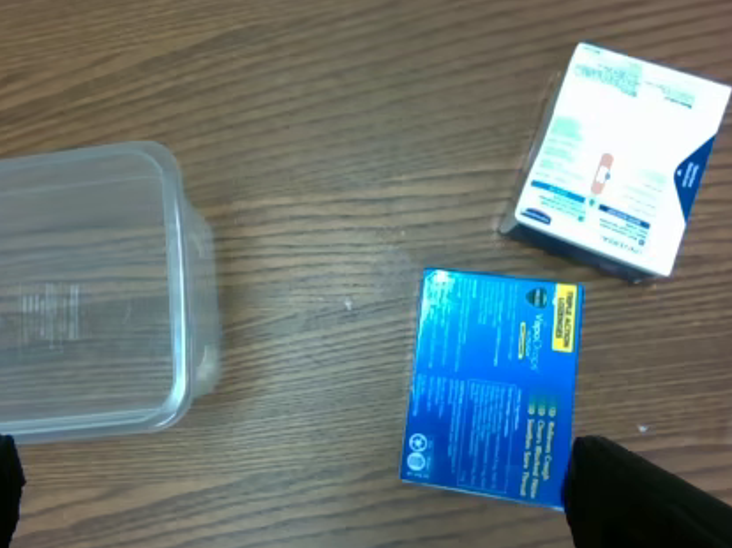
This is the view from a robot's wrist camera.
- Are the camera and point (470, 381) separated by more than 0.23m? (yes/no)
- Yes
